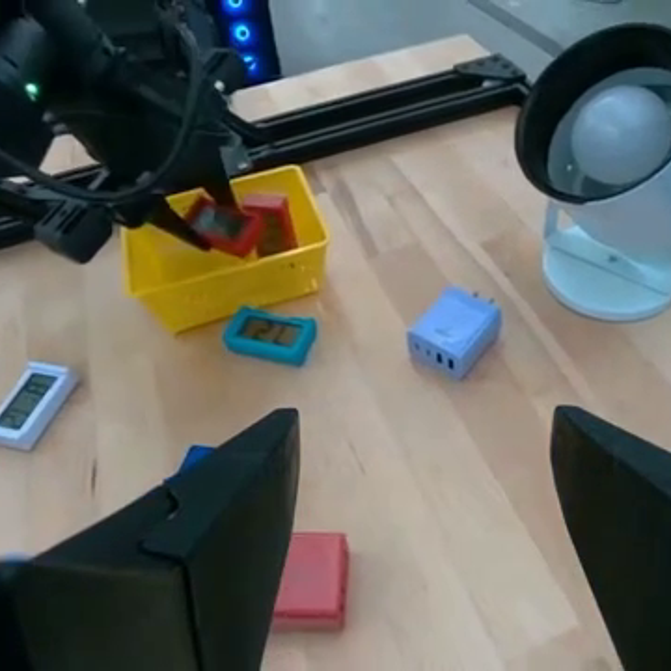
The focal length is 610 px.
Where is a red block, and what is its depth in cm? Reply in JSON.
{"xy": [310, 604], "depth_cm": 30.6}
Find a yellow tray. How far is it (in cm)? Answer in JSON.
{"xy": [194, 286], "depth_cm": 43.6}
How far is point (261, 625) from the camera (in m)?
0.084
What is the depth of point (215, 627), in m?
0.066
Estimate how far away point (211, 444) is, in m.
0.405
